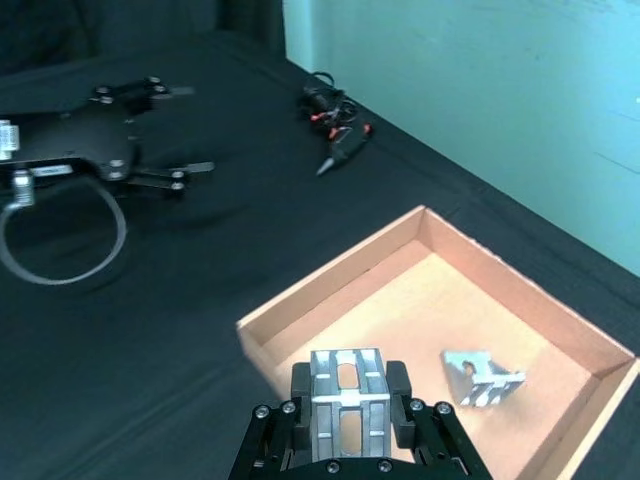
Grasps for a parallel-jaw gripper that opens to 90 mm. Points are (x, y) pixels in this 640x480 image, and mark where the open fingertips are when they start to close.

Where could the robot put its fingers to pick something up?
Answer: [[422, 372], [536, 395]]

